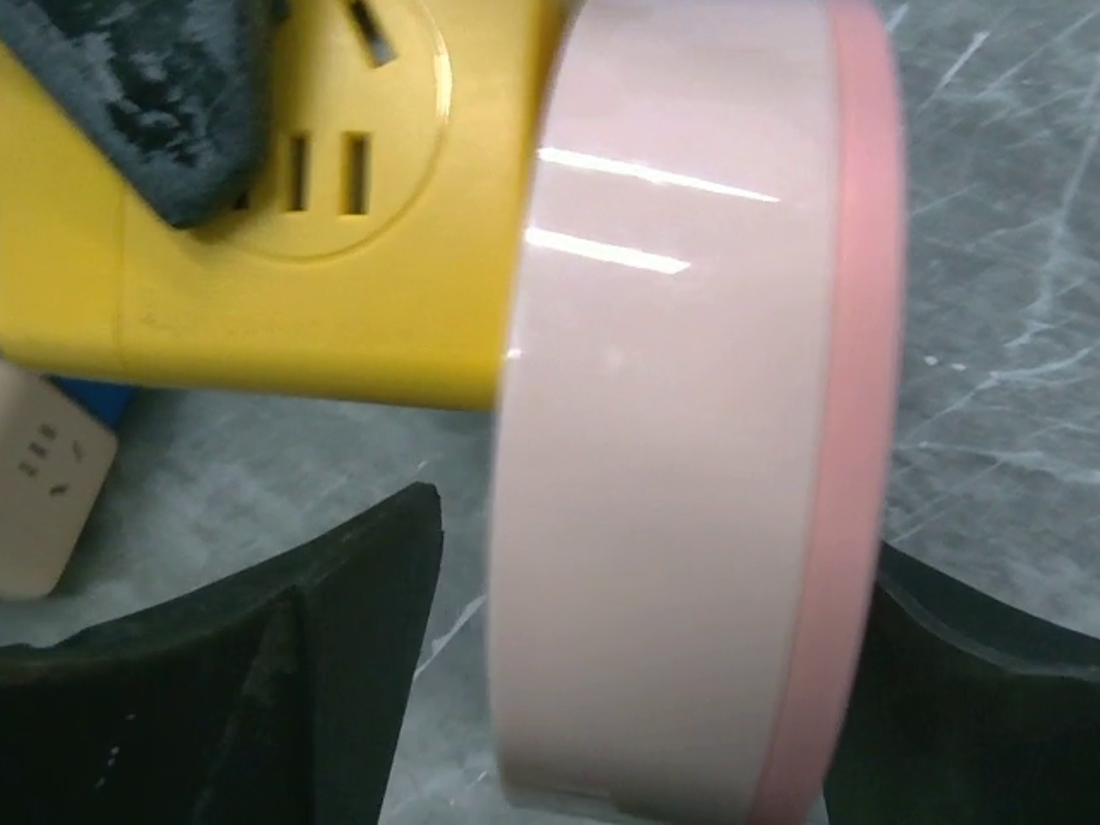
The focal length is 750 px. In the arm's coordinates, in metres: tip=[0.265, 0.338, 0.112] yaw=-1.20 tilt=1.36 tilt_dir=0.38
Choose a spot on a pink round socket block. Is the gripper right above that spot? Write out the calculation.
Pink round socket block: pixel (707, 334)
Where the gripper would land: (608, 502)
Offset right in the picture ≈ 0.014 m
Offset up in the picture ≈ -0.017 m, after correcting for the viewing angle (in raw pixels, the point is above the landing spot)
Picture right, in the arm's axes = (cos(yaw), sin(yaw)) = (cos(-1.20), sin(-1.20)) = (0.362, -0.932)
Picture up, in the arm's axes = (-sin(yaw), cos(yaw)) = (0.932, 0.362)
Move = offset right × picture right + offset up × picture up = 0.014 × (0.362, -0.932) + (-0.017) × (0.932, 0.362) = (-0.011, -0.019) m
New position = tip + move = (0.265, 0.338) + (-0.011, -0.019) = (0.254, 0.319) m
Length of the move = √((-0.011)² + (-0.019)²) = 0.022 m
Lined up (within 0.02 m)? 0.022 ≥ 0.02, so no
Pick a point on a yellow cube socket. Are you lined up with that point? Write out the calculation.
Yellow cube socket: pixel (327, 296)
Where the gripper would land: (608, 502)
Offset right in the picture ≈ -0.024 m
Offset up in the picture ≈ -0.008 m, after correcting for the viewing angle (in raw pixels, the point is above the landing spot)
Picture right, in the arm's axes = (cos(yaw), sin(yaw)) = (cos(-1.20), sin(-1.20)) = (0.362, -0.932)
Picture up, in the arm's axes = (-sin(yaw), cos(yaw)) = (0.932, 0.362)
Move = offset right × picture right + offset up × picture up = -0.024 × (0.362, -0.932) + (-0.008) × (0.932, 0.362) = (-0.016, 0.019) m
New position = tip + move = (0.265, 0.338) + (-0.016, 0.019) = (0.249, 0.357) m
Length of the move = √((-0.016)² + 0.019²) = 0.025 m
Lined up (within 0.02 m)? 0.025 ≥ 0.02, so no
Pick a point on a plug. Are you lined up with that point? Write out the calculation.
Plug: pixel (4, 451)
Where the gripper would land: (608, 502)
Offset right in the picture ≈ -0.177 m
Offset up in the picture ≈ 0.034 m
Picture right, in the arm's axes = (cos(yaw), sin(yaw)) = (cos(-1.20), sin(-1.20)) = (0.362, -0.932)
Picture up, in the arm's axes = (-sin(yaw), cos(yaw)) = (0.932, 0.362)
Move = offset right × picture right + offset up × picture up = -0.177 × (0.362, -0.932) + 0.034 × (0.932, 0.362) = (-0.032, 0.177) m
New position = tip + move = (0.265, 0.338) + (-0.032, 0.177) = (0.233, 0.515) m
Length of the move = √((-0.032)² + 0.177²) = 0.180 m
Lined up (within 0.02 m)? 0.180 ≥ 0.02, so no
